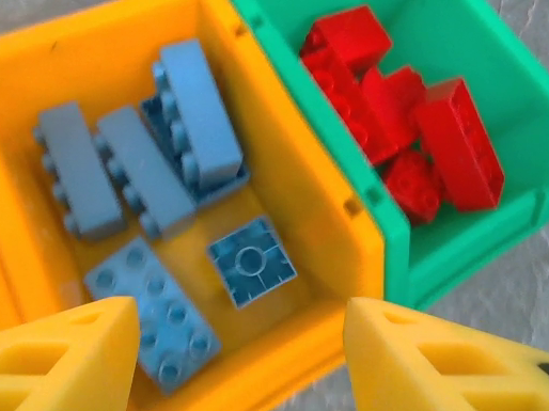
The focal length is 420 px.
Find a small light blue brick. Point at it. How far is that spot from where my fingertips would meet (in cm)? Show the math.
Where the fingertips would meet: pixel (240, 316), depth ~ 9.4 cm
Small light blue brick: pixel (82, 189), depth ~ 19.0 cm
Forward = object depth - fingertip depth = 19.0 - 9.4 = 9.6 cm
Right of the fingertips ~ -7.0 cm
Down from the fingertips ~ -2.2 cm
Total distance = sqrt(forward**2 + right**2 + down**2) = sqrt(9.6**2 + (-7.0)**2 + (-2.2)**2) = 12.1 cm
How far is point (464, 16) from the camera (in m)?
0.21
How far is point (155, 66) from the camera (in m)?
0.19
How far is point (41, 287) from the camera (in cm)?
13.3
